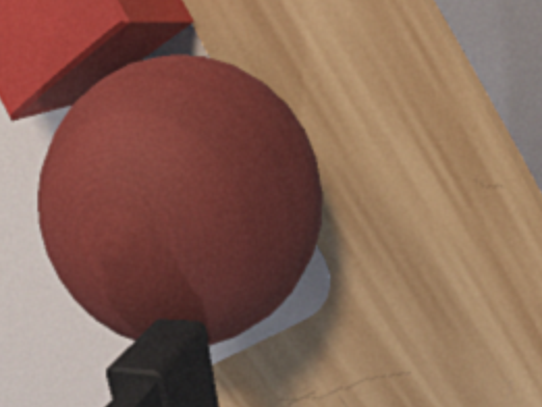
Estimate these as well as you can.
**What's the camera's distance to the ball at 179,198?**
0.103 m

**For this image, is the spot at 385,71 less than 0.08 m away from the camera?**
no

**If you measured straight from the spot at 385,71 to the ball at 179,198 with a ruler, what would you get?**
0.062 m

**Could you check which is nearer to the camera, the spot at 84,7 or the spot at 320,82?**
the spot at 84,7

